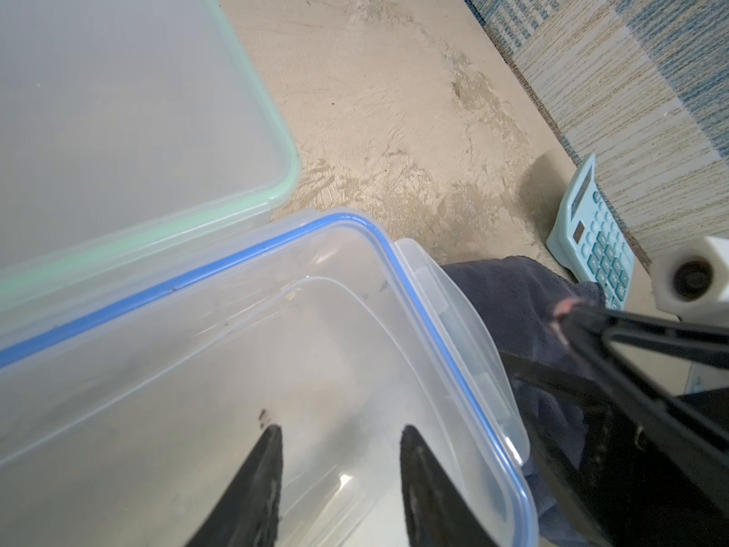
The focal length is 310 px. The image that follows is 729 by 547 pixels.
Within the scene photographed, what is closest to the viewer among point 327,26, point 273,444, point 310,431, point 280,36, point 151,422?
point 273,444

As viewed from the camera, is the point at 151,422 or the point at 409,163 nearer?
the point at 151,422

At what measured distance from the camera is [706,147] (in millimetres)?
404

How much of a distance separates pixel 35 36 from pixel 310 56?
0.602 feet

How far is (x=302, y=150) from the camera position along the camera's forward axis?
22.4 centimetres

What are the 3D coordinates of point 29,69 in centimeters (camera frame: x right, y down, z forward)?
(-14.8, -8.4, 12.2)

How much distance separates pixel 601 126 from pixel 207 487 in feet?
1.934

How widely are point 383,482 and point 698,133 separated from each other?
531mm

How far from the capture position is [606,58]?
1.370 ft

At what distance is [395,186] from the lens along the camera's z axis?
0.262m

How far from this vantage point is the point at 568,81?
451 millimetres

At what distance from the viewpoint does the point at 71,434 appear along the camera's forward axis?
0.402ft

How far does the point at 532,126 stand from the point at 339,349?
0.404 metres

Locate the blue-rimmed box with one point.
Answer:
[184, 284]

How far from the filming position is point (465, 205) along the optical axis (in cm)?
30.1

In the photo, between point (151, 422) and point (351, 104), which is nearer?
point (151, 422)

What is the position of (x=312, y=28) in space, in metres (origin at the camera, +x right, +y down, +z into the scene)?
(-0.047, -0.208, 0.270)

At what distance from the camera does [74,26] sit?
0.130 meters
